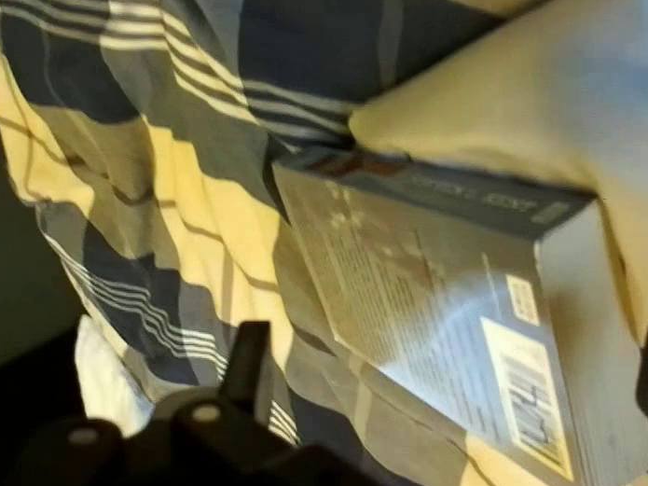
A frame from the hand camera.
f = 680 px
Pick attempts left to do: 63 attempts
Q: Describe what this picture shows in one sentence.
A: A thick book lies back cover up on rumpled bedding next to a pale pillow, with part of a dark gripper visible at the bottom.
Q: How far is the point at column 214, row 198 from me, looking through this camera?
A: Approx. 17.4 inches.
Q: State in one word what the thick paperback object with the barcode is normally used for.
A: Reading
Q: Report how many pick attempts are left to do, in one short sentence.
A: There are 63 attempts left to do.
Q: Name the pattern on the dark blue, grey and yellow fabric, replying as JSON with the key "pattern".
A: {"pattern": "plaid"}
